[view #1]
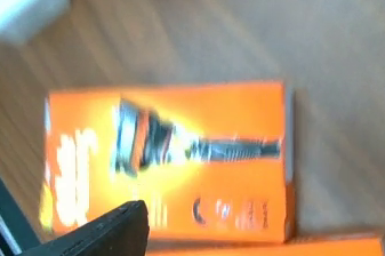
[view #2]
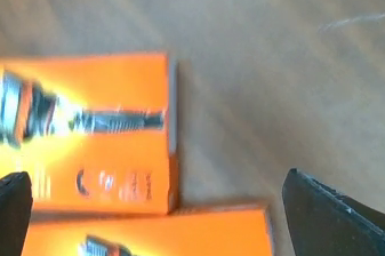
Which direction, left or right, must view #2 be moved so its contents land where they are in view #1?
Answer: right
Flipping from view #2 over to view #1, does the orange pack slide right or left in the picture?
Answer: right
